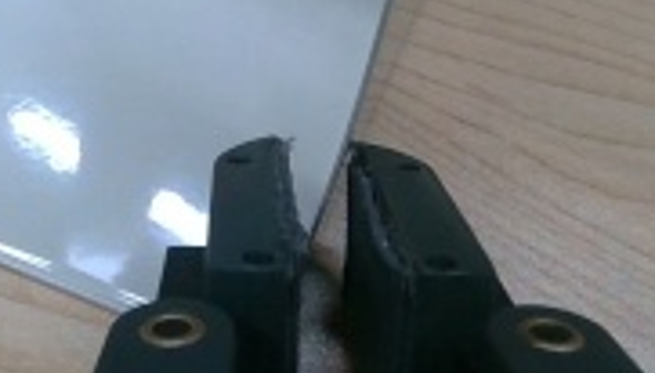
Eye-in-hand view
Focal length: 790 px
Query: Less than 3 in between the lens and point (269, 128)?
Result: No.
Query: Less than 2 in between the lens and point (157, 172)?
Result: No.
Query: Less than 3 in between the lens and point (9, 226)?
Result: No.
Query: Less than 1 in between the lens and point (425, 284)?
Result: No.
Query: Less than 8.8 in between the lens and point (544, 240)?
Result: Yes.
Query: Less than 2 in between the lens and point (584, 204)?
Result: No.
